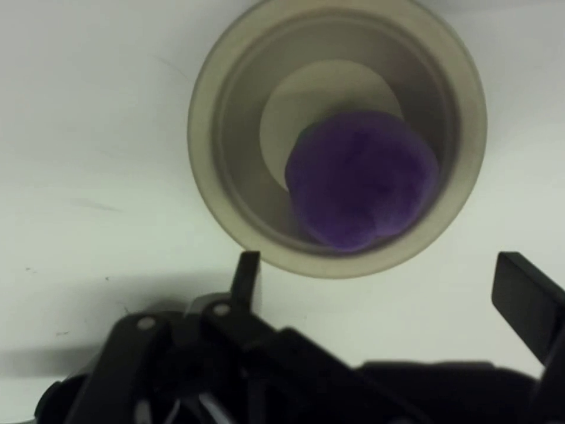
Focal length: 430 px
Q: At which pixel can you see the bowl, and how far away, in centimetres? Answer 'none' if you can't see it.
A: (x=318, y=89), 25.6 centimeters
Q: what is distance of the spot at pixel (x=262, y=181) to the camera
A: 26.7 centimeters.
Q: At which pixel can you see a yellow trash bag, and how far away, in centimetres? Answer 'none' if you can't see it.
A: none
